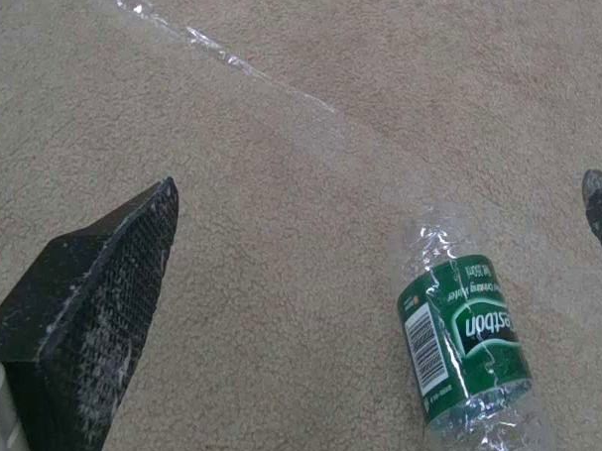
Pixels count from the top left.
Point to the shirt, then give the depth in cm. Can't see any shirt.
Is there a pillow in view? No.
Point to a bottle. (466,343)
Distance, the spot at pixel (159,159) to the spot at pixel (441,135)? 20.2 cm.
